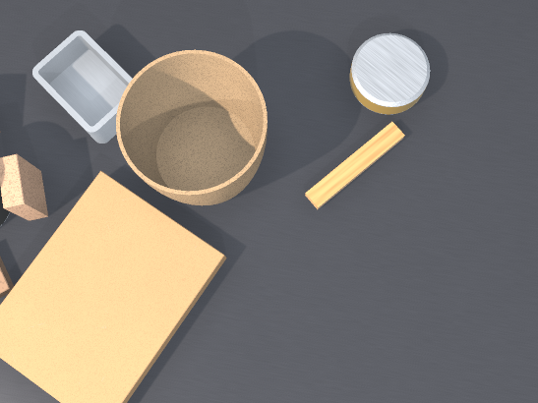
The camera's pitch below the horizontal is 79°.
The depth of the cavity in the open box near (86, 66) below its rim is 0.039 m.
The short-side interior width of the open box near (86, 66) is 0.060 m.
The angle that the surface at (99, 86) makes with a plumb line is 90°.
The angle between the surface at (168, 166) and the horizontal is 0°.
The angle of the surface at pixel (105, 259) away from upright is 90°.
